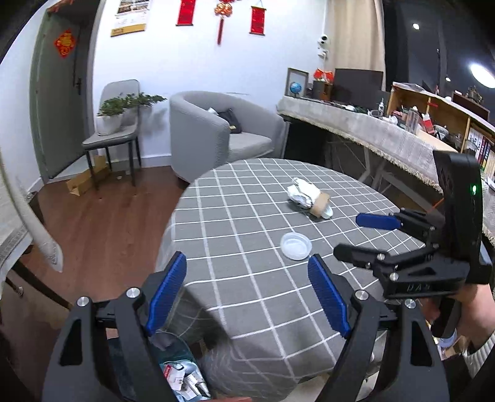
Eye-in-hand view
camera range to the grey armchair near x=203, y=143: 936 millimetres
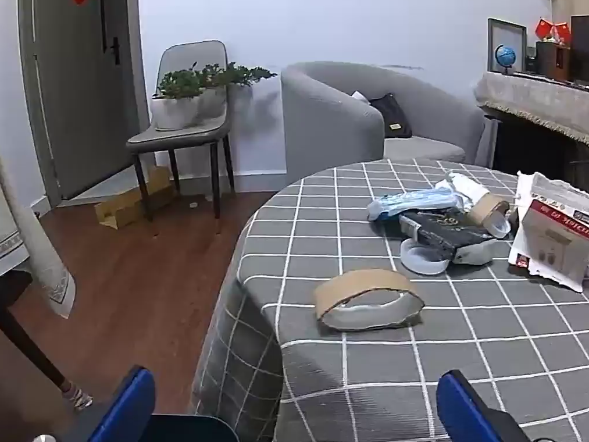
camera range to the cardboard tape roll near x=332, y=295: 200 millimetres
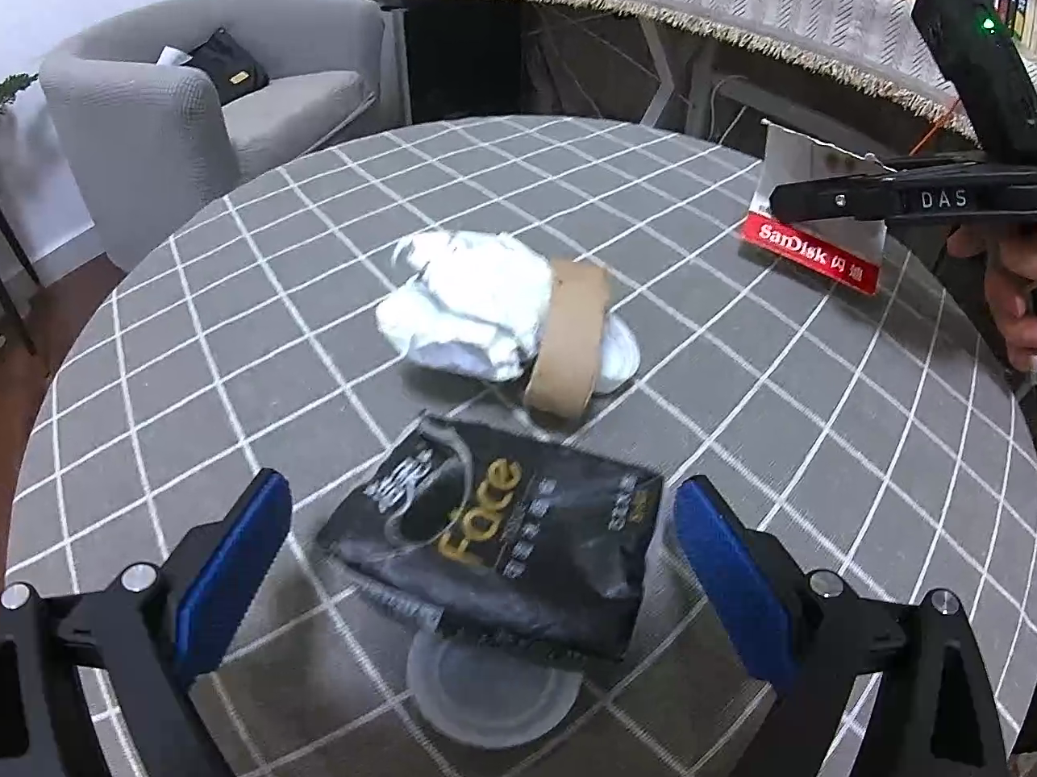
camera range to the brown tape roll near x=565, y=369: 138 millimetres
